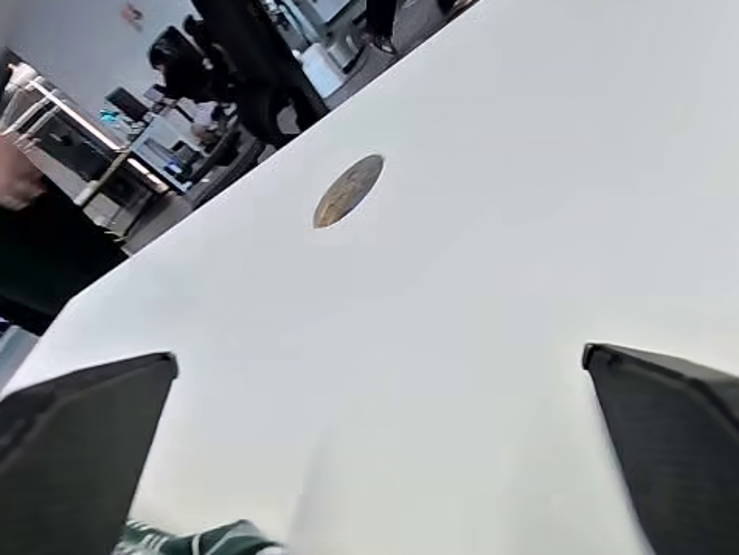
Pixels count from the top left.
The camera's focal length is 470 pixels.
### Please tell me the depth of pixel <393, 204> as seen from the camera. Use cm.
24.0 cm.

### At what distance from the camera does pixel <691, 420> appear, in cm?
6.4 cm.

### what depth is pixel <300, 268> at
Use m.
0.269 m.

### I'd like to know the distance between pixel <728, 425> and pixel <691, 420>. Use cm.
0.6 cm.

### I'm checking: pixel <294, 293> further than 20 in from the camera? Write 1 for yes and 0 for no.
0

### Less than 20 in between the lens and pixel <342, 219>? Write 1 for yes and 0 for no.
1

